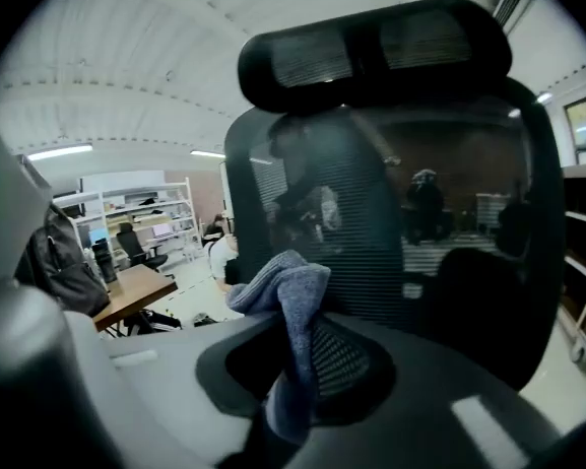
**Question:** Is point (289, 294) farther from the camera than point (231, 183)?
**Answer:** Nope

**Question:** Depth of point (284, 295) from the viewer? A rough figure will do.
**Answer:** It's 9 centimeters away.

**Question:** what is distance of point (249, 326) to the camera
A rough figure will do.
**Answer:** It's roughly 7 centimeters from the lens.

